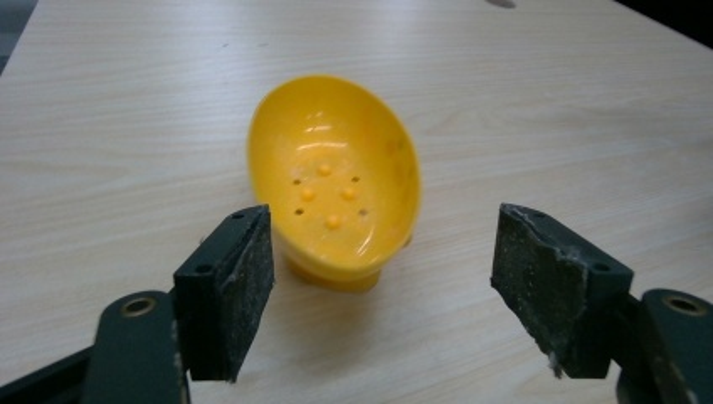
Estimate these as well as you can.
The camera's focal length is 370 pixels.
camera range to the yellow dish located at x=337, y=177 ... 195mm.
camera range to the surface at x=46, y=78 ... 262mm.
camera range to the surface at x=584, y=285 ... 68mm.
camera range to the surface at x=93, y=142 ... 226mm.
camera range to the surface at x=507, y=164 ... 270mm.
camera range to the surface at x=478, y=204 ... 237mm.
